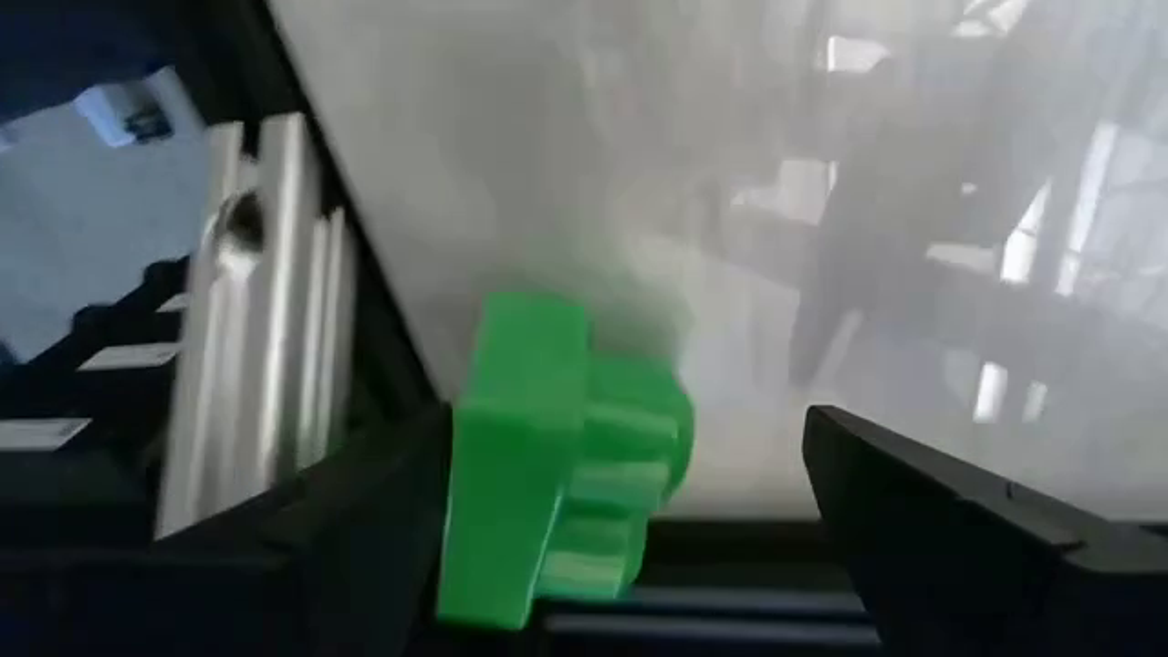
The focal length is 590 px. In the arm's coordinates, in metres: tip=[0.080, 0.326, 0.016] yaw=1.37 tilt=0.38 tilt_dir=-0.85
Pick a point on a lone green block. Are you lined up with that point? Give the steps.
Lone green block: pixel (546, 455)
Spot straight below the gripper: (640, 430)
Error right in the picture ~ -0.010 m
Error up in the picture ~ 0.019 m, ignoring height (the point only appears below the landing spot because of the viewpoint)
Picture right, in the arm's axes = (cos(yaw), sin(yaw)) = (cos(1.37), sin(1.37)) = (0.199, 0.980)
Picture up, in the arm's axes = (-sin(yaw), cos(yaw)) = (-0.980, 0.199)
Move = error right * picture right + error up * picture up = -0.010 * (0.199, 0.980) + 0.019 * (-0.980, 0.199) = (-0.021, -0.006) m
Target = tip + move = (0.080, 0.326) + (-0.021, -0.006) = (0.059, 0.320) m
Length of the move = sqrt((-0.021)**2 + (-0.006)**2) = 0.022 m
Lined up (within 0.02 m)? 0.022 >= 0.02, so no
